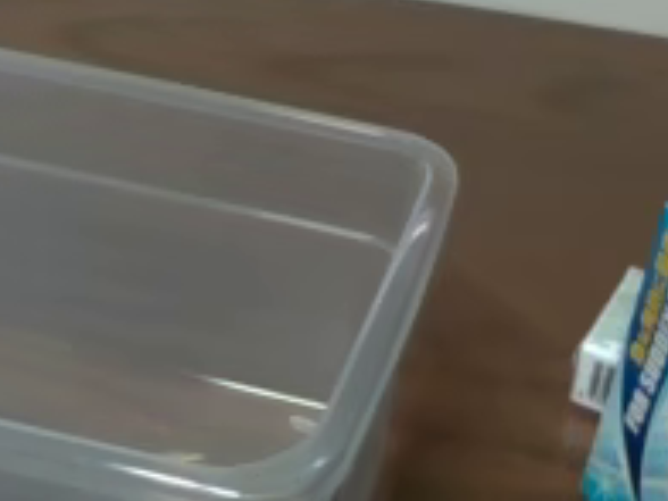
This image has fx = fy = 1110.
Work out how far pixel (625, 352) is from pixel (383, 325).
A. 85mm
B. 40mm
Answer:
A
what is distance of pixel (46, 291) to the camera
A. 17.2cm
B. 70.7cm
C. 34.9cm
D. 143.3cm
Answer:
C
